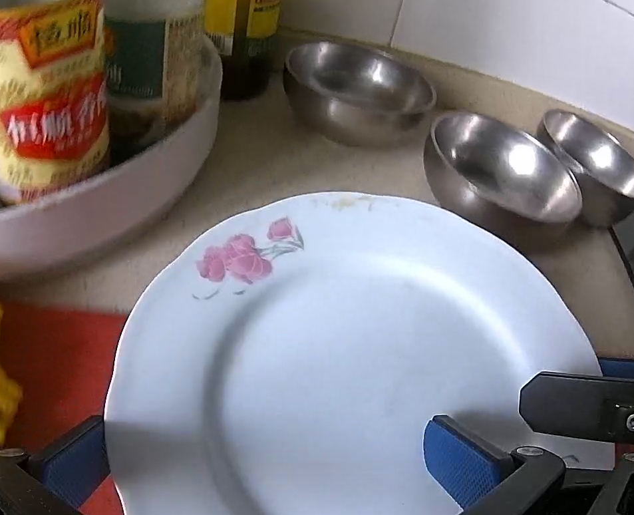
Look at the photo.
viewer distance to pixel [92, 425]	11.5 centimeters
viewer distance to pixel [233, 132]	35.8 centimeters
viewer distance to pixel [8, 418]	17.4 centimeters
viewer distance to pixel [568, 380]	13.0 centimeters
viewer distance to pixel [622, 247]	36.6 centimeters
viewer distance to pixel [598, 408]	12.0 centimeters
